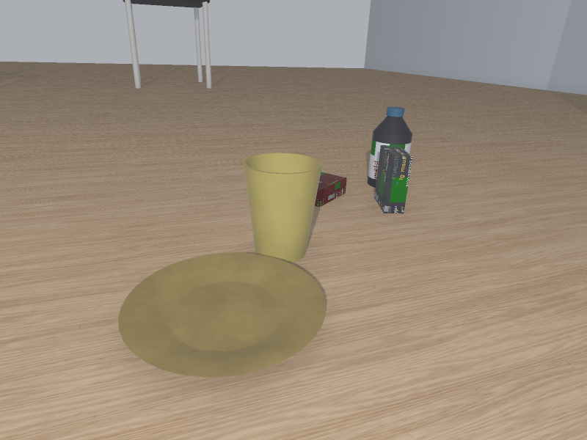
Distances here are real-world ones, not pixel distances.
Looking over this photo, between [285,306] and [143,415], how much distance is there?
5.92 inches

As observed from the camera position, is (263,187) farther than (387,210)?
No

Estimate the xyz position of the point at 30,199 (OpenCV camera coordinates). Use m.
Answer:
(-0.409, -0.032, 0.610)

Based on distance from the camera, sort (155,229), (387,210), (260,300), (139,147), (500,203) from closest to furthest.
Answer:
(260,300) → (155,229) → (387,210) → (500,203) → (139,147)

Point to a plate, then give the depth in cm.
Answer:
(221,314), 35.8 cm

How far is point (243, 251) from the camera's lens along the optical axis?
478 millimetres

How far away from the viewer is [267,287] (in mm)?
400

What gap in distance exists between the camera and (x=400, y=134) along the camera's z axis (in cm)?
66.8

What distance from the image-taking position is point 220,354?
1.009 feet

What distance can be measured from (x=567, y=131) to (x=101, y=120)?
60.00 inches

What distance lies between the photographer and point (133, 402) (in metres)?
0.273

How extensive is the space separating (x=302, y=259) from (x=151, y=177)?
401 mm

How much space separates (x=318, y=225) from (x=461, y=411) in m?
0.318

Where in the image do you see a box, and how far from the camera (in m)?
(392, 179), 0.582 m

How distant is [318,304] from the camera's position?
0.358 metres

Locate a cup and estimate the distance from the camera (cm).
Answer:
[282, 202], 41.2 cm

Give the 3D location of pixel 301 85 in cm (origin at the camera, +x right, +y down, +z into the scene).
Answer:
(5.6, -88.9, 259.2)

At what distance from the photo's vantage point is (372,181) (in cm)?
71.7

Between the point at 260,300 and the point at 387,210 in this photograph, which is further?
the point at 387,210

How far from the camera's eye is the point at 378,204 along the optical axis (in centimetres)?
63.7
